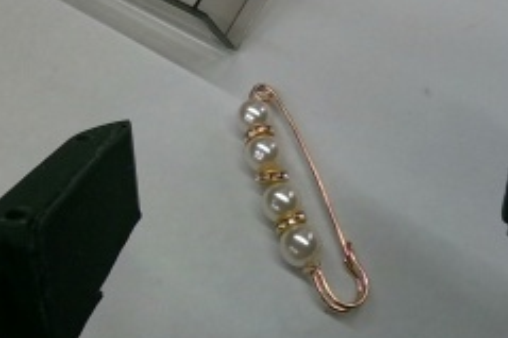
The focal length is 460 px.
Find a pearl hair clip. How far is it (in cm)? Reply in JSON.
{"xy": [300, 245], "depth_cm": 13.0}
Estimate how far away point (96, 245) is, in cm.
7.8
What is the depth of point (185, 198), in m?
0.143
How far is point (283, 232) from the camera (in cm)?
13.3
